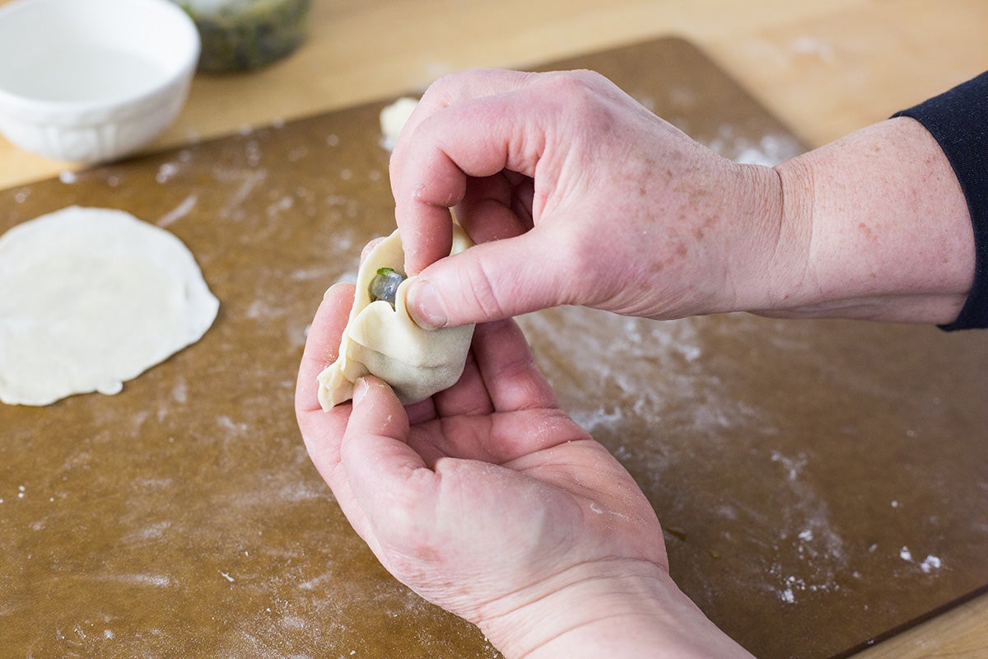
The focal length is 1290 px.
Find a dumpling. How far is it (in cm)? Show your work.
Location: (395, 337)
Edge pixels: (350, 398), (454, 224)
Span in pixels = √((454 − 350)² + (398 − 224)²) = 203 px
Actual span ≈ 7.5 cm
Depth = focal length × actual span / span in pixels = 1290 × 7.5 / 203 = 47.7 cm
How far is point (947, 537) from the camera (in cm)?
51.9
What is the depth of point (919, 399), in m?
0.570
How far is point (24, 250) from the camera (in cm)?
58.8
